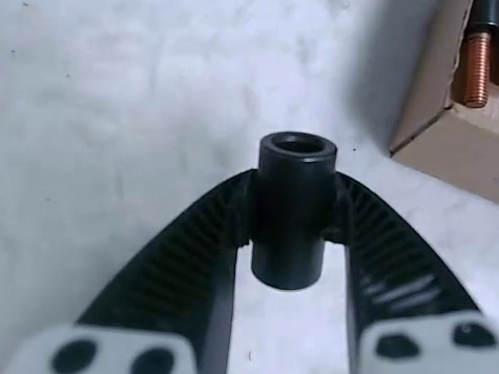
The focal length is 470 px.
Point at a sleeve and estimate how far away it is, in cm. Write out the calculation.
Location: (292, 209)
Edge pixels: (290, 290), (298, 133)
Apparent size = sqrt((298 - 290)^2 + (290 - 133)^2) = 157 px
Actual size ≈ 4.2 cm
Distance from the camera = focal length * actual size / apparent size = 470 * 4.2 / 157 = 12.6 cm
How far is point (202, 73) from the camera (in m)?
0.192
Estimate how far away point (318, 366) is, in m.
0.156
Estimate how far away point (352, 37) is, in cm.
20.9
